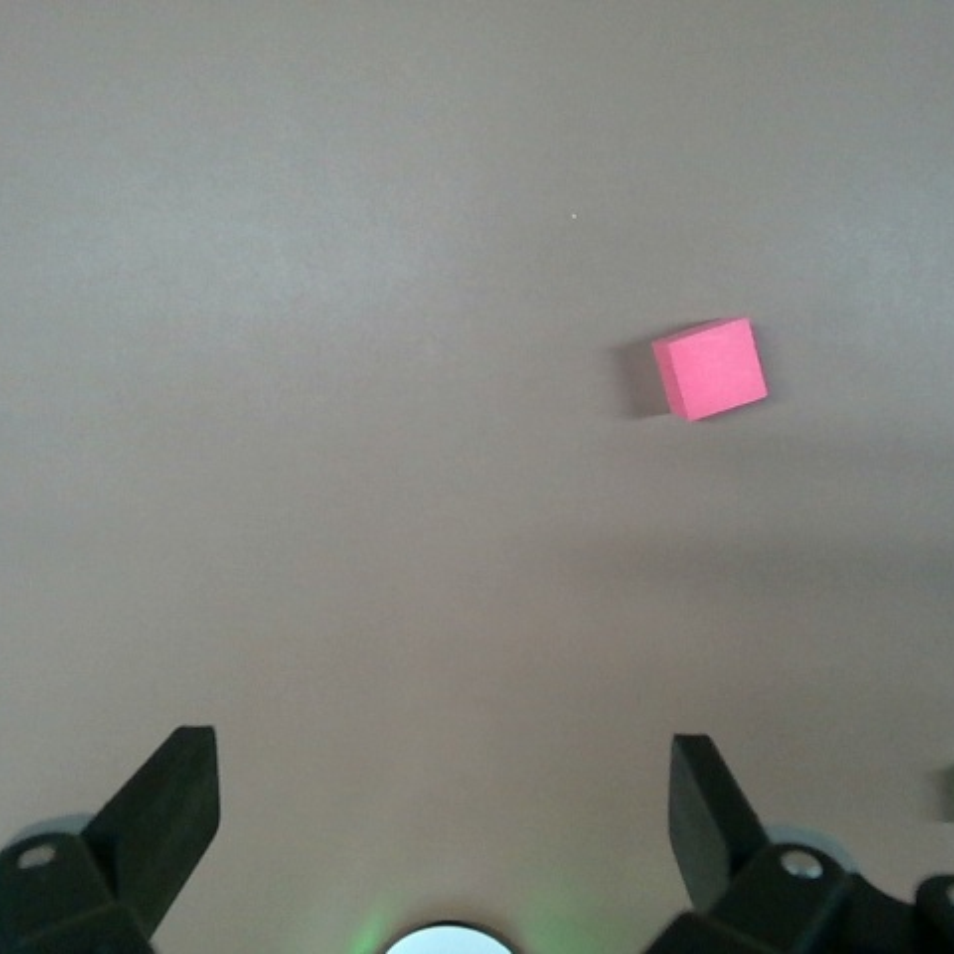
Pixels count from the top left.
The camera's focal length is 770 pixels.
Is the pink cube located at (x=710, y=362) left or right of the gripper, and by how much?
right: 166 mm

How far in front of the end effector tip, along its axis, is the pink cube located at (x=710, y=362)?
400 mm

